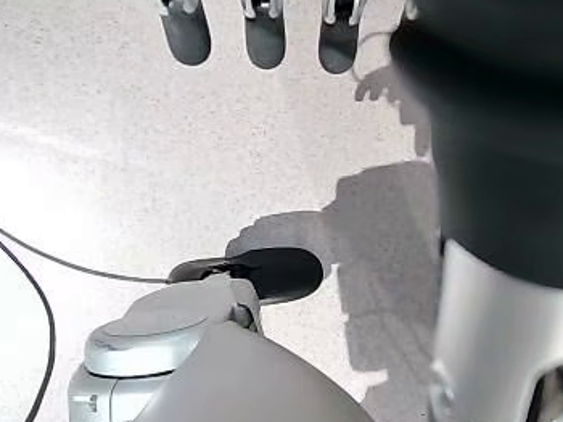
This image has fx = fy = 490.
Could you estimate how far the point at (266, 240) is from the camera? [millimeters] 600mm
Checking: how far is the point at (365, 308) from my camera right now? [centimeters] 62.7cm
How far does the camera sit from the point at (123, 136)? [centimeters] 56.4cm
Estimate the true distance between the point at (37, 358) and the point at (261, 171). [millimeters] 316mm
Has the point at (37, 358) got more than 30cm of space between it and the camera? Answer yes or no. yes
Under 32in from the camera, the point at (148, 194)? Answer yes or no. yes
